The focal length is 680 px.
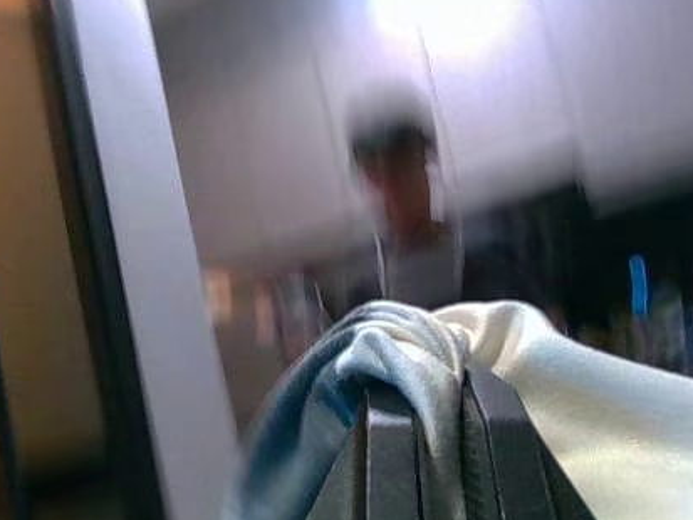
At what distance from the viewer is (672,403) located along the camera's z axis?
0.344ft

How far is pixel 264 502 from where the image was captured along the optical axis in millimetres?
109

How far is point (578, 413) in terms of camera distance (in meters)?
0.107

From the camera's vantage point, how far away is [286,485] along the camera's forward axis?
0.108m

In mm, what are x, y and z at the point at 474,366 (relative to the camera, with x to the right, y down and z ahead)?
(19, 16, 99)

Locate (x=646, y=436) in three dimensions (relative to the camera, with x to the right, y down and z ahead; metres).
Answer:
(0.047, 0.028, 0.103)

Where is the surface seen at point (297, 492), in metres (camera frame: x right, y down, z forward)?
(-0.008, 0.037, 0.106)

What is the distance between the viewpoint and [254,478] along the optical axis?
0.113 m

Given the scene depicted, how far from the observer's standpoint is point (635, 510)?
3.67 inches

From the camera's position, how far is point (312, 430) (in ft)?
0.350

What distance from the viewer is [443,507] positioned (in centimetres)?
7.8

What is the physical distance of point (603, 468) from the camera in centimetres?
10.0
